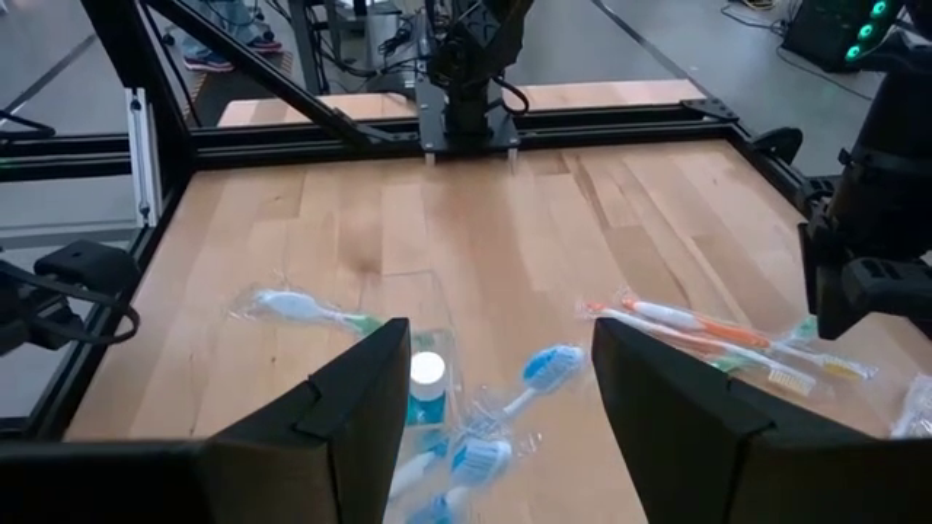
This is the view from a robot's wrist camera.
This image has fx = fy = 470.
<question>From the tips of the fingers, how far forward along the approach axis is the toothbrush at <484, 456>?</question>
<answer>2.8 centimetres</answer>
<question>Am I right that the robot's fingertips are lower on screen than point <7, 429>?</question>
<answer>No</answer>
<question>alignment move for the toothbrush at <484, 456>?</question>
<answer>Left: 0.4 centimetres, then down: 6.1 centimetres</answer>
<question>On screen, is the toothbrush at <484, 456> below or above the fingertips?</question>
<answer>Below</answer>
